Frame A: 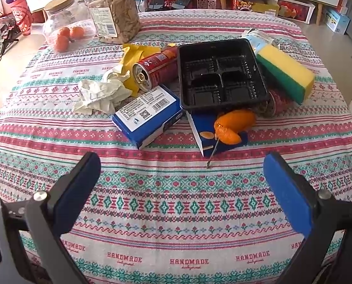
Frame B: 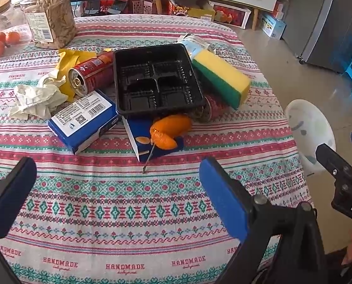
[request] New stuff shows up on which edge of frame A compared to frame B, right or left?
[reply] left
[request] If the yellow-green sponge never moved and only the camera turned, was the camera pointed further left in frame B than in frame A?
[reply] no
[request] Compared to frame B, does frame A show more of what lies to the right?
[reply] no
